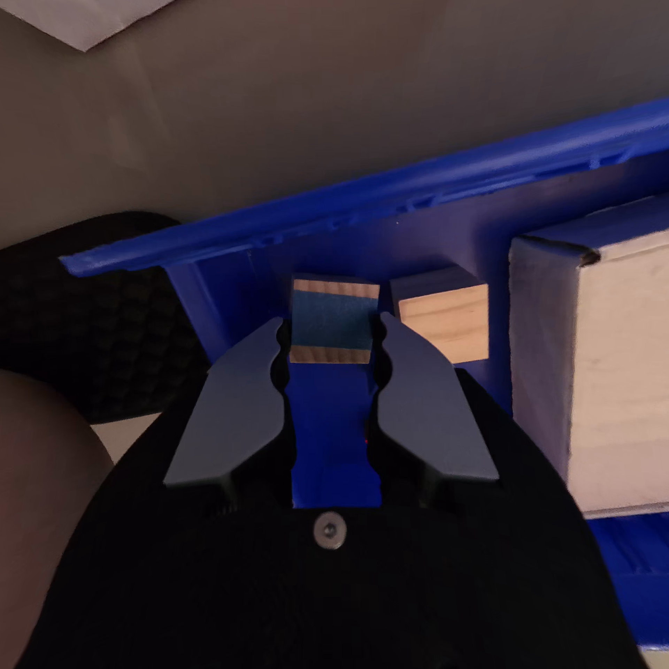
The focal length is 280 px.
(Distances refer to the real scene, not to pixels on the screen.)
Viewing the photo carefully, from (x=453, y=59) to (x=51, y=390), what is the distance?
303 mm

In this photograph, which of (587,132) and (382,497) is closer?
(587,132)

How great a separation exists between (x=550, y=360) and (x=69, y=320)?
0.881 feet

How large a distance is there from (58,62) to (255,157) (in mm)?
96

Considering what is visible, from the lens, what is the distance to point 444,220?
0.147 meters

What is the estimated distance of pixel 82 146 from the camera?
0.477ft

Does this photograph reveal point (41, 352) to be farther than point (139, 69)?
Yes

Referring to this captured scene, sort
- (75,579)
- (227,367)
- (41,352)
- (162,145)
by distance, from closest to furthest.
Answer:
(75,579) < (227,367) < (162,145) < (41,352)

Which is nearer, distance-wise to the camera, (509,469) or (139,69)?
(509,469)

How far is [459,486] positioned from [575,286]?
0.312ft

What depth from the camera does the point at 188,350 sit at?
0.174 meters

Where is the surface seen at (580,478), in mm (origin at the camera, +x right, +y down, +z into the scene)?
(129, 75, 147)

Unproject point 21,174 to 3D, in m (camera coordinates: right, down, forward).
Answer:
(-0.171, -0.087, 0.153)

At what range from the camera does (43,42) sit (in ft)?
0.419

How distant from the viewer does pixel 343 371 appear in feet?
0.638

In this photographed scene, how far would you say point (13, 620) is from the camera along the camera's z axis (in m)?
0.127

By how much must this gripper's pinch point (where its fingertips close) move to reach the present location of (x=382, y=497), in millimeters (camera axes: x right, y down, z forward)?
(37, 128, 63)

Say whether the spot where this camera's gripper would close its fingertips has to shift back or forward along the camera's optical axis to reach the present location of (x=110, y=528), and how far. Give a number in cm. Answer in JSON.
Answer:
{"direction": "back", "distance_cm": 9.1}

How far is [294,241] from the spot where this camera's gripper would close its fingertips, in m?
0.051

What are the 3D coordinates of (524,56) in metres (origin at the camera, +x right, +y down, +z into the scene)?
(0.081, -0.118, 0.119)

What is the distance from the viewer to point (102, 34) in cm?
12.0

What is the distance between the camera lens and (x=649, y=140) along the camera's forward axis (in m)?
0.059

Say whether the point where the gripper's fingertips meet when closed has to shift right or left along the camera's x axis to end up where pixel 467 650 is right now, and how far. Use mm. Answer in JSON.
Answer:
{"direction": "right", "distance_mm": 19}

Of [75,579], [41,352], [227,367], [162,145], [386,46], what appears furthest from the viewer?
[41,352]

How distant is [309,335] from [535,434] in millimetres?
155

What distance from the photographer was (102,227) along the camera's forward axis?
5.79 inches

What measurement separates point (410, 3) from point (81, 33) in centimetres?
13.7
